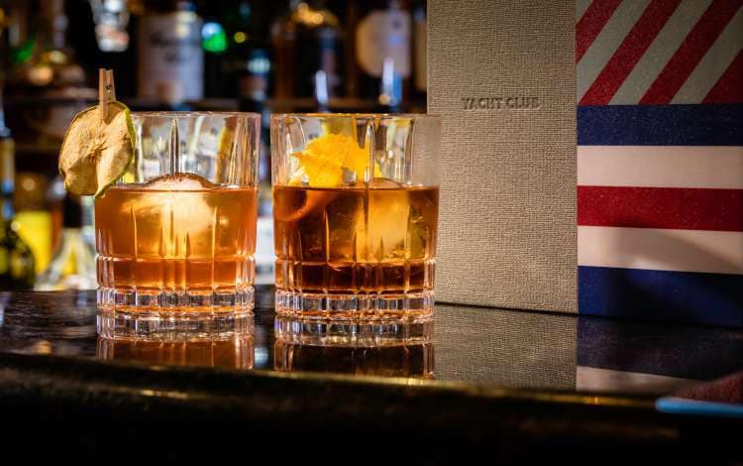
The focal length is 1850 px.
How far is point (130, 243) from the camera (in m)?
0.956
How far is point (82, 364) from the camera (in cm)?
84.1
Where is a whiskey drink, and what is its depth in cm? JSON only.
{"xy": [180, 227], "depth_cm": 95.1}
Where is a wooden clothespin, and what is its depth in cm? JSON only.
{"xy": [105, 90], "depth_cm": 95.6}
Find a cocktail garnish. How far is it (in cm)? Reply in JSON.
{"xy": [97, 144], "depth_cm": 94.8}
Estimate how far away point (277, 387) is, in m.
0.808
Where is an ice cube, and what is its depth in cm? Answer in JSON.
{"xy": [175, 216], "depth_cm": 95.0}
